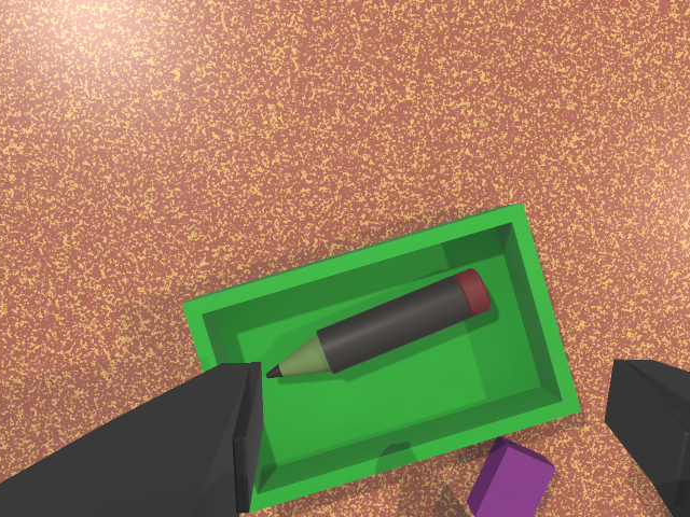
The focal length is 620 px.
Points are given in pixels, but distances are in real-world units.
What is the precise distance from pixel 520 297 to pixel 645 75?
0.347 ft

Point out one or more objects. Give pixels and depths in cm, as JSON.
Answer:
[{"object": "marker", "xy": [389, 325], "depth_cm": 23.3}, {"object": "tray", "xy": [406, 383], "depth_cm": 25.2}, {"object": "block", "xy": [510, 481], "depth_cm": 24.4}]

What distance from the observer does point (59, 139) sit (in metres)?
0.246

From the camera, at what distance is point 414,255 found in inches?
9.85

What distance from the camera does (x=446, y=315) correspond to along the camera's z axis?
0.766 feet

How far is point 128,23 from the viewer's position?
0.805 ft

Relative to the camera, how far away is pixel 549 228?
25.5cm

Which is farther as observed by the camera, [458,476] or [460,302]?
[458,476]

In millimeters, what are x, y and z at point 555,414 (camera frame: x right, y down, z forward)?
(79, 58, 232)

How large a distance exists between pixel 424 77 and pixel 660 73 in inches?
3.85

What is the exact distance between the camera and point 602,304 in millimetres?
257

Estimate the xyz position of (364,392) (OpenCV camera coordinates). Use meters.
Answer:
(0.008, 0.055, 0.251)

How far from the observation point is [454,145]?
0.827 feet

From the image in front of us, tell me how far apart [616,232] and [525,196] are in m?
0.041

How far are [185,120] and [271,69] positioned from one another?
40 mm

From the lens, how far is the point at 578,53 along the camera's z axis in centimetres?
25.3

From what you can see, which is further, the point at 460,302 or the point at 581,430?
the point at 581,430
